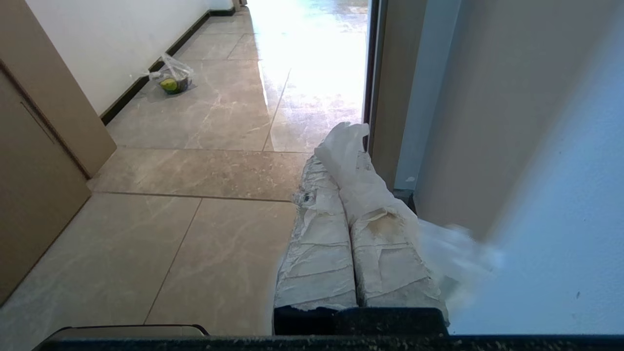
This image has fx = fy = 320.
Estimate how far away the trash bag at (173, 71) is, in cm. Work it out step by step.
True span ≈ 17.4 cm
Edge pixels: (161, 88), (181, 62)
Span in pixels = √((181 - 161)² + (88 - 62)²) = 33 px
Distance = focal length · true span / span in pixels = 320 · 17.4 / 33 = 168.7 cm
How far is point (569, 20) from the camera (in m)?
0.335
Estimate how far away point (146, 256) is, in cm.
95.6
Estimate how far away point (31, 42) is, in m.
0.963
